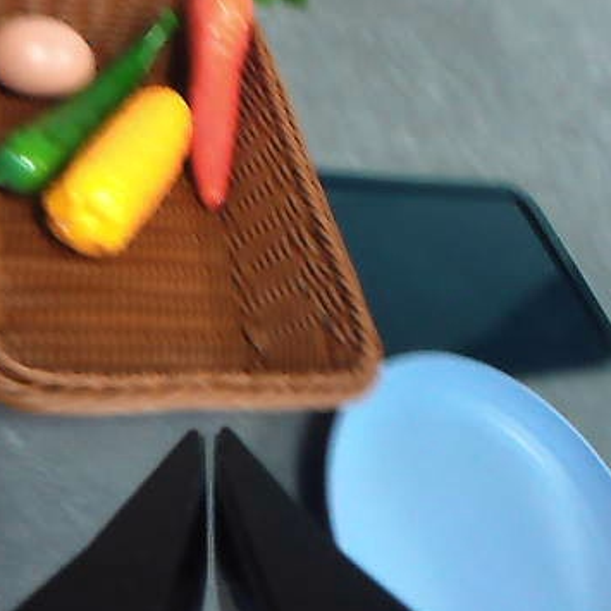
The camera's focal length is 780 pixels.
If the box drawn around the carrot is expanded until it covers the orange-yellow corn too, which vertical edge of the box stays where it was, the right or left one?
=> right
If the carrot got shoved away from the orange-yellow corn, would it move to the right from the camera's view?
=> yes
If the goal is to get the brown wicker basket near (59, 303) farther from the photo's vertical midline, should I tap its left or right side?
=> right
